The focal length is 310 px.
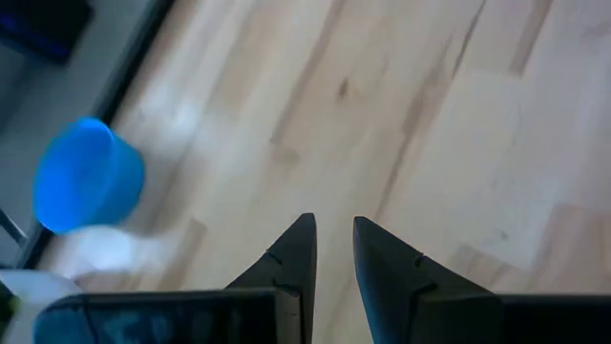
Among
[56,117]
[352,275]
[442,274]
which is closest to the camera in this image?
[442,274]

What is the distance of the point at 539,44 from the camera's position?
224 mm

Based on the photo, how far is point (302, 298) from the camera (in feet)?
0.21

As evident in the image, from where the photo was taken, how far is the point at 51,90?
7.016 ft

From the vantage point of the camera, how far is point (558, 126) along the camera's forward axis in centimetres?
20.7

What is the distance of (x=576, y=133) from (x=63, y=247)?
51.0cm

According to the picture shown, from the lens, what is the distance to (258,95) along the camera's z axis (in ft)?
1.02

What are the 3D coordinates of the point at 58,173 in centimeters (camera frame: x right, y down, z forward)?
(-28.4, -0.2, 34.8)

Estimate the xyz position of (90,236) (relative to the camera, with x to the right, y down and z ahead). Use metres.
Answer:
(-0.251, 0.071, 0.352)

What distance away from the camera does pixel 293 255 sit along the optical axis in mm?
73

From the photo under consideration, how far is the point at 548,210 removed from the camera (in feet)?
0.65

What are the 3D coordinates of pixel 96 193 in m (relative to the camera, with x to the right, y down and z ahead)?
(-0.247, 0.022, 0.358)

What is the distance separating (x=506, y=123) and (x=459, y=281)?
200 mm

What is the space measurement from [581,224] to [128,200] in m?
0.39

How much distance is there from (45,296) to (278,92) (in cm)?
29.6

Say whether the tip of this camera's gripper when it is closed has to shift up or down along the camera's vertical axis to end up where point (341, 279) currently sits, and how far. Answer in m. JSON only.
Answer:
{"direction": "down", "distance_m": 0.060}

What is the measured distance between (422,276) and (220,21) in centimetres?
38.2

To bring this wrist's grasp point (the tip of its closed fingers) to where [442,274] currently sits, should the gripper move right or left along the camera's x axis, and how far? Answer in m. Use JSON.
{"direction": "right", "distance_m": 0.019}

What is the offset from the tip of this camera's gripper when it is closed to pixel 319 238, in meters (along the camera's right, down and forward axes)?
(-0.001, 0.032, 0.140)

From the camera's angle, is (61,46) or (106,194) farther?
(61,46)

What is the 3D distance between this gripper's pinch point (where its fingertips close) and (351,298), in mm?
141

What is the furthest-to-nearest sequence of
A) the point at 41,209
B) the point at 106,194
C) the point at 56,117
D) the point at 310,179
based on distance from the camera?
the point at 56,117, the point at 41,209, the point at 106,194, the point at 310,179

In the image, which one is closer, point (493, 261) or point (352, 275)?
point (493, 261)

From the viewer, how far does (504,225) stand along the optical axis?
0.20 metres

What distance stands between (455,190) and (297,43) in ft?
0.67

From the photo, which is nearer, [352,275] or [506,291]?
[506,291]

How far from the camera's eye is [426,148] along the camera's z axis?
236 mm
